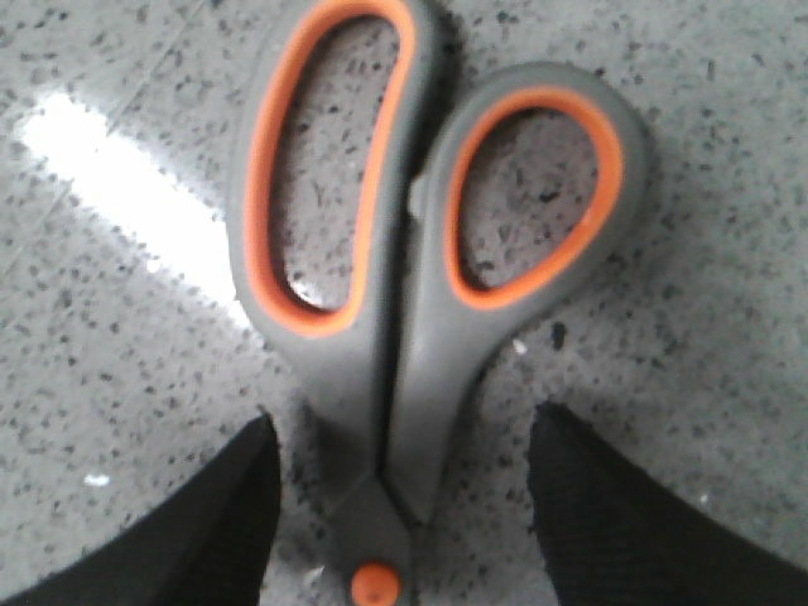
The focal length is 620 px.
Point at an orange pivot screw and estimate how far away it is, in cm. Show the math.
Location: (376, 587)
Edge pixels: (351, 583), (400, 583)
Span in the image = 400 - 351 = 49 px
Real span: about 1.0 cm
Depth = focal length * real span / span in the image = 620 * 1.0 / 49 = 12.7 cm
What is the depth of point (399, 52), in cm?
12.4
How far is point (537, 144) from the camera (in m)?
0.126
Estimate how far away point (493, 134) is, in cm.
12.5
